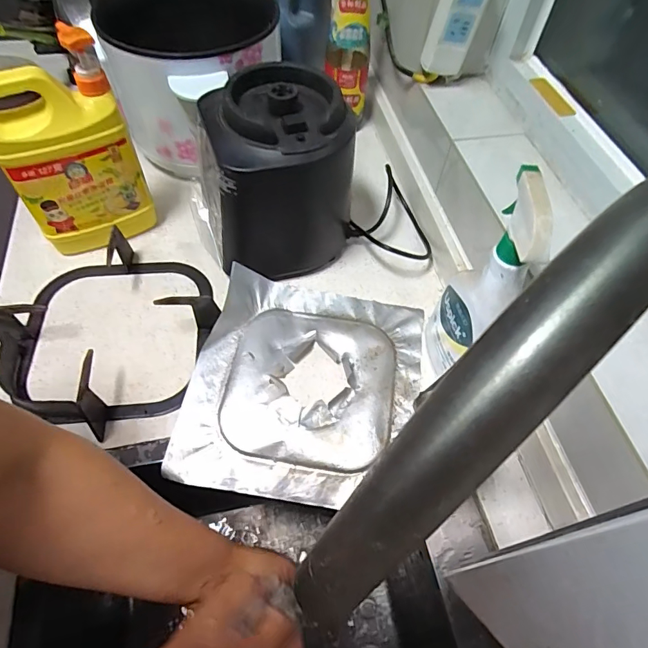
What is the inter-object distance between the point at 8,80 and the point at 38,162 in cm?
8.3

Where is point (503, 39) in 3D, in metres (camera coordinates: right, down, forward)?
(0.247, -0.391, 0.614)

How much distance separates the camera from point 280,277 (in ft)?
1.955

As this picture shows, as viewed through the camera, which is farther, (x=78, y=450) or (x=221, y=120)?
(x=221, y=120)

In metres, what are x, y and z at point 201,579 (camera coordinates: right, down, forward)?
(-0.106, 0.220, 0.385)

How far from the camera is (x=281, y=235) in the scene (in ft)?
1.783

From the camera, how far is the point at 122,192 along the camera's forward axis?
58.2 cm

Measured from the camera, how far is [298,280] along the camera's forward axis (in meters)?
0.607

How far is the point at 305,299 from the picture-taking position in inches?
22.99

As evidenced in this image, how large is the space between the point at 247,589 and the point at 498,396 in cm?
37.2

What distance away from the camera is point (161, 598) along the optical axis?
0.375m

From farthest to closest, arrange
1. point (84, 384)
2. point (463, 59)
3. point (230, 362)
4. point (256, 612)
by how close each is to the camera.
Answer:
1. point (463, 59)
2. point (230, 362)
3. point (84, 384)
4. point (256, 612)

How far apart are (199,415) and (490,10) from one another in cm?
62.1

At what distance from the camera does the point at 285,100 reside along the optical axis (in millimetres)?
485

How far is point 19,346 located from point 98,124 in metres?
0.274

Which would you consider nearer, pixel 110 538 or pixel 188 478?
pixel 110 538

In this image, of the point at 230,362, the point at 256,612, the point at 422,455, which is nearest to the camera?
the point at 422,455

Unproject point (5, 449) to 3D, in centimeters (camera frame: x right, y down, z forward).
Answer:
(-20.6, 8.1, 28.8)

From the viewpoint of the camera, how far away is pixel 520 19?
585mm

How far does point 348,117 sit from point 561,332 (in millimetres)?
464

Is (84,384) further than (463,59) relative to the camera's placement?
No

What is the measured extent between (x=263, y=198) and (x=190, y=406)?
0.246 metres

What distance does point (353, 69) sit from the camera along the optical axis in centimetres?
75.7
